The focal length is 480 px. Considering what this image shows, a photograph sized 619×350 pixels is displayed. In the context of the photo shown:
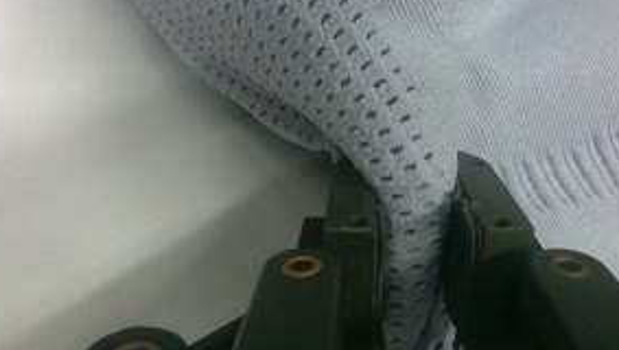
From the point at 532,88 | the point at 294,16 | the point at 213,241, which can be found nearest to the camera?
the point at 294,16

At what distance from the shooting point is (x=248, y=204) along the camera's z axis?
0.119 metres

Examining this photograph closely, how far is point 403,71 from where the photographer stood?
87 millimetres

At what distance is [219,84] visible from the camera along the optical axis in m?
0.115

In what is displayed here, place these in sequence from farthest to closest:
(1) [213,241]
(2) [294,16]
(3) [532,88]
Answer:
(3) [532,88] → (1) [213,241] → (2) [294,16]

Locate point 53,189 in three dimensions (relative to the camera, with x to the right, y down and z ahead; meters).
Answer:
(-0.056, 0.003, 0.110)

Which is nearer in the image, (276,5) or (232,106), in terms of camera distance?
(276,5)

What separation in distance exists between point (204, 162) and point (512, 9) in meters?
0.116

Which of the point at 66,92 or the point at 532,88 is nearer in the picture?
the point at 66,92

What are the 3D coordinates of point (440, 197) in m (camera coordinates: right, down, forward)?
(0.025, 0.004, 0.086)

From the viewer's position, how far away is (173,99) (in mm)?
125

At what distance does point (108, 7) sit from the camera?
0.428 feet

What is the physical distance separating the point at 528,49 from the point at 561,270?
106mm

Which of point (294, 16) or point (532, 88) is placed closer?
point (294, 16)

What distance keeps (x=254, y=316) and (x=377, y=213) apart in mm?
30

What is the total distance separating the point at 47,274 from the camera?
4.07 inches

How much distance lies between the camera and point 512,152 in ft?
0.428

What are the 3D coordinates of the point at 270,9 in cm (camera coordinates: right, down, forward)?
(-0.7, -3.1, 8.9)

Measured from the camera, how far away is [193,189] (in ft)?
0.385

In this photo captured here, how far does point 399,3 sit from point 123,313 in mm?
87

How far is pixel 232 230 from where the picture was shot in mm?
116

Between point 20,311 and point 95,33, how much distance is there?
69mm

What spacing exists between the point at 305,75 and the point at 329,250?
34 mm
